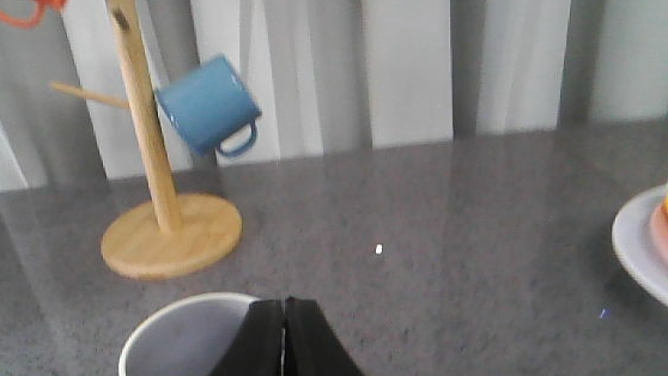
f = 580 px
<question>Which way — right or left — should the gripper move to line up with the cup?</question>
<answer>left</answer>
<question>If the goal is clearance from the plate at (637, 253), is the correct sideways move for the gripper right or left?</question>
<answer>left</answer>
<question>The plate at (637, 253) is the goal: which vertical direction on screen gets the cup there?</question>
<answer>down</answer>
